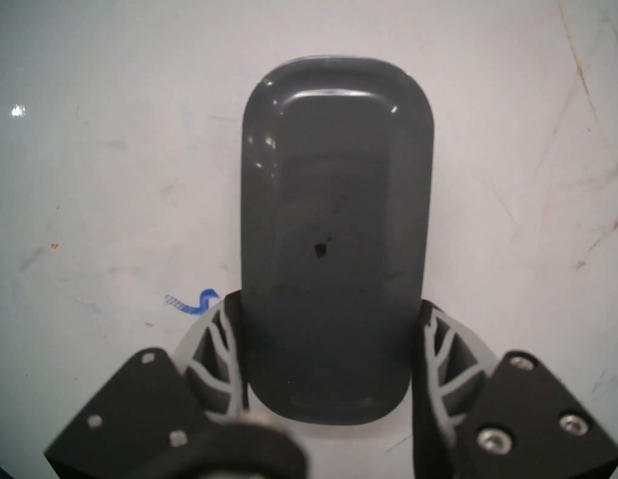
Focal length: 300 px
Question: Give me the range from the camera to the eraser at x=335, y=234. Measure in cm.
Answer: 9.3cm

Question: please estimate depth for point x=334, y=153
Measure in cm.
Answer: 8.8cm

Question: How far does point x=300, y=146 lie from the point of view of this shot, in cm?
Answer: 8.9cm

